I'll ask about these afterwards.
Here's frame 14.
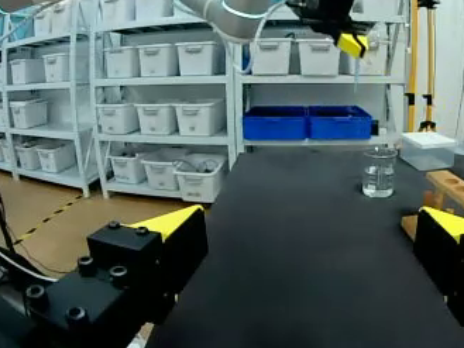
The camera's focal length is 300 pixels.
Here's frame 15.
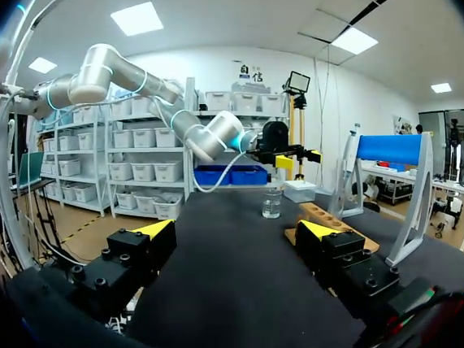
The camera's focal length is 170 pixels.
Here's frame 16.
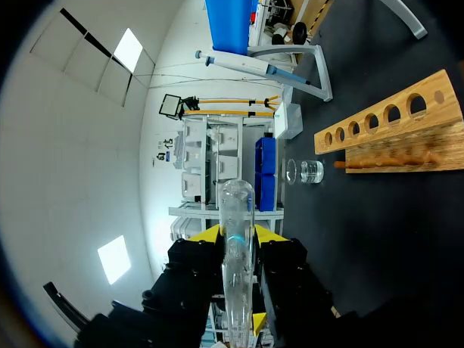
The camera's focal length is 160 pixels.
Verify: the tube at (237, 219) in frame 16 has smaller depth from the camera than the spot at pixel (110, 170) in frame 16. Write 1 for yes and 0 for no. 1
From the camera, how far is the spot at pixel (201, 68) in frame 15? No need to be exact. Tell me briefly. About 88 inches.
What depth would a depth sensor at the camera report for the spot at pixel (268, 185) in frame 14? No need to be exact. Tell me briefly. Around 24 inches.
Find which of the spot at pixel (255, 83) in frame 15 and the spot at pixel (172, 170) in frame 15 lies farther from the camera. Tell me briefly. The spot at pixel (255, 83) in frame 15 is further.
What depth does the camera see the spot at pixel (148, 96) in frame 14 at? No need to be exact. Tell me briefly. Its depth is about 103 inches.
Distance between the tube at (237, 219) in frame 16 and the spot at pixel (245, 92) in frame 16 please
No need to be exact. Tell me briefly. ~100 inches
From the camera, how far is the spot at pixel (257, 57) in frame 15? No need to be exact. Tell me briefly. About 88 inches.
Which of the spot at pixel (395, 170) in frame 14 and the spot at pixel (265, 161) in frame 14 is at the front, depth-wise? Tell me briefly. The spot at pixel (395, 170) in frame 14, by the look of it.
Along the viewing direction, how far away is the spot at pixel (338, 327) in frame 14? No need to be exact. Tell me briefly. 10 inches, roughly.
